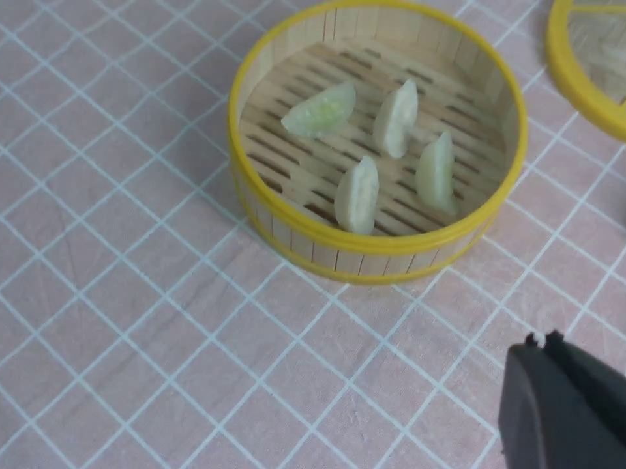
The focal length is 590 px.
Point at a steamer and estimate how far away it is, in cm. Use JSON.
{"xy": [373, 251], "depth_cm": 39.7}
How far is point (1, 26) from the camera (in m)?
0.556
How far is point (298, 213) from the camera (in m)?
0.397
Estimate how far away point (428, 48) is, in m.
0.486
